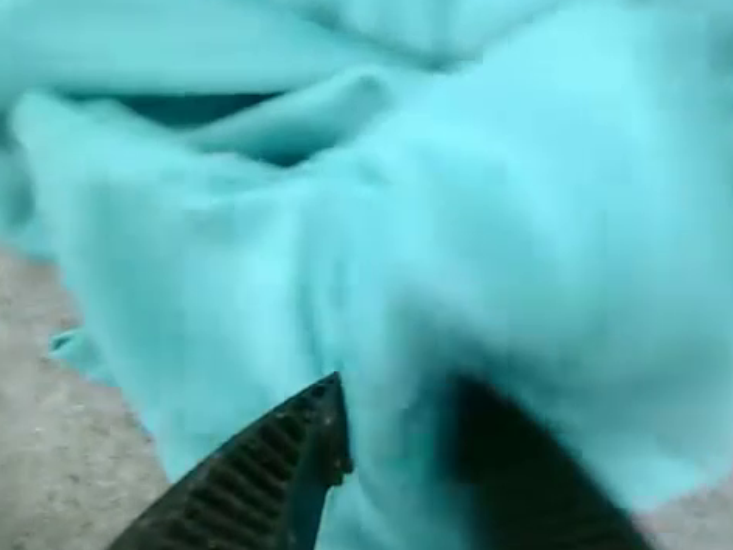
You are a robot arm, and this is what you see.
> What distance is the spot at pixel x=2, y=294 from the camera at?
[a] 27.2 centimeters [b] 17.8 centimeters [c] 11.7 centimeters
b
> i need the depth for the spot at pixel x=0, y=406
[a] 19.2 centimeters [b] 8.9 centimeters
a
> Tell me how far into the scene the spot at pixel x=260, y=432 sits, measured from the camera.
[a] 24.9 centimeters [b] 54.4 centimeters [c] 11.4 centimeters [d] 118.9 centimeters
c
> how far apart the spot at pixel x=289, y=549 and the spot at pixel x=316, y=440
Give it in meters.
0.021 meters
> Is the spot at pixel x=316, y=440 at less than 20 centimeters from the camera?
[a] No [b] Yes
b
